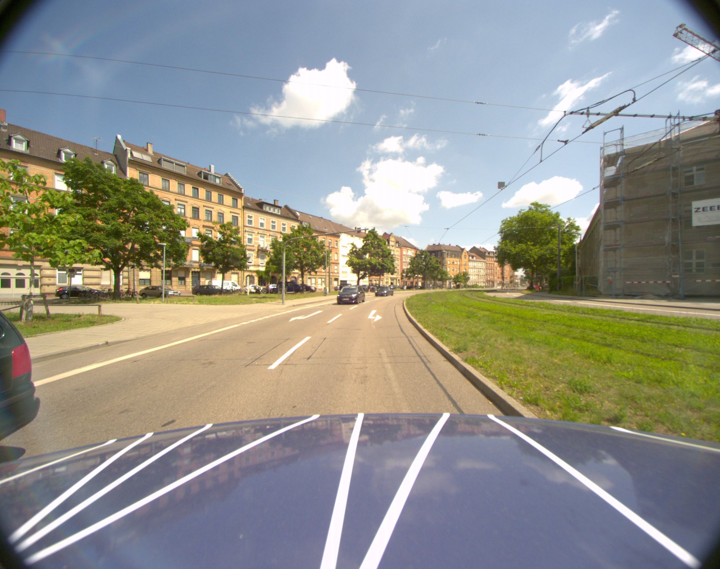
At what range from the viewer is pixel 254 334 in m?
9.13

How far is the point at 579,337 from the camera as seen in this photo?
23.4ft

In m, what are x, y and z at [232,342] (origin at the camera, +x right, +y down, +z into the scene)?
(-4.02, 1.71, 7.87)

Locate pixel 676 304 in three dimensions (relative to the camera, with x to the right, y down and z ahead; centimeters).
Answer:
(2017, 111, 1618)

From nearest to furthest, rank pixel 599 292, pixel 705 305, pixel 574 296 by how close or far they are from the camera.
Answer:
pixel 705 305 → pixel 599 292 → pixel 574 296

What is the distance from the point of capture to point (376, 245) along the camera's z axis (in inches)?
1978

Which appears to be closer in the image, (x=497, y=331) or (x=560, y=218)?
(x=497, y=331)

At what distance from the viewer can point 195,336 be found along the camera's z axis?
8.94 meters

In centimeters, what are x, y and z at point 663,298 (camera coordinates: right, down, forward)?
(2280, 82, 1906)

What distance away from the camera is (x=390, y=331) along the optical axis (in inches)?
358

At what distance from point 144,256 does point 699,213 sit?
47751mm

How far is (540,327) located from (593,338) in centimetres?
175

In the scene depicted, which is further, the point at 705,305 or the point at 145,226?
the point at 145,226

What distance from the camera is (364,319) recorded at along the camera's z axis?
12.3 metres

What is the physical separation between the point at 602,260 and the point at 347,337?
2699 centimetres

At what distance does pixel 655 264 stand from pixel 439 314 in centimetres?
2271

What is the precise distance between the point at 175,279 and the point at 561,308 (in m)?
46.8

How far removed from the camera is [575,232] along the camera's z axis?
149ft

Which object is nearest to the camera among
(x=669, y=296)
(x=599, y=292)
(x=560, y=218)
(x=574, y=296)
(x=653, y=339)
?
(x=653, y=339)

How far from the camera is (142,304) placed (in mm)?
19332

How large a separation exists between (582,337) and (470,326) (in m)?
2.99

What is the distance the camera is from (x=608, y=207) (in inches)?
929

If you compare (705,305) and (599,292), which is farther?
(599,292)
